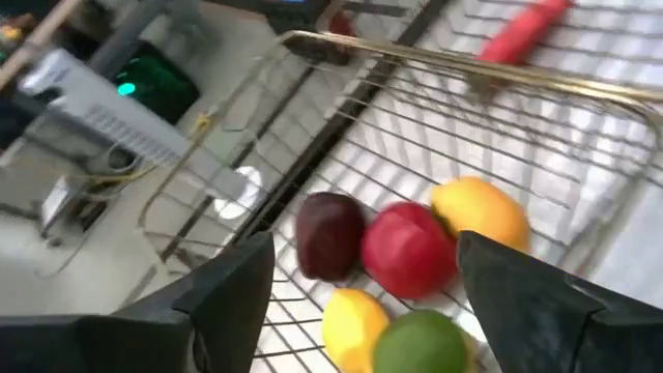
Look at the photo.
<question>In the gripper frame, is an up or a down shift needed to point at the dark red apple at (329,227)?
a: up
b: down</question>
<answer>b</answer>
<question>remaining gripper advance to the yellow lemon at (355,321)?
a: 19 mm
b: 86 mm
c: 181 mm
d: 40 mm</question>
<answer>b</answer>
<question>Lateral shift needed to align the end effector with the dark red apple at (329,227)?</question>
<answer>left 14 mm</answer>
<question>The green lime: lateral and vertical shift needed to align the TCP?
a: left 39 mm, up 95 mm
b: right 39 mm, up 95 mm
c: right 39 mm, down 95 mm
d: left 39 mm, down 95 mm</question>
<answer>c</answer>
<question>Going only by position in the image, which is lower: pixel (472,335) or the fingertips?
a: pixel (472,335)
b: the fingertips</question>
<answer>a</answer>
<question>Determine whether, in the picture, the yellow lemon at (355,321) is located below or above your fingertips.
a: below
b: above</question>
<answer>a</answer>
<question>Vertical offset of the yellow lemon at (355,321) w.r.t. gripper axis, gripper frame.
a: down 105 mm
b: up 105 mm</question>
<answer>a</answer>
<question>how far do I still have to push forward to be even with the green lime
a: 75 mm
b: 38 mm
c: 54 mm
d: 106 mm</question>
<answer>c</answer>
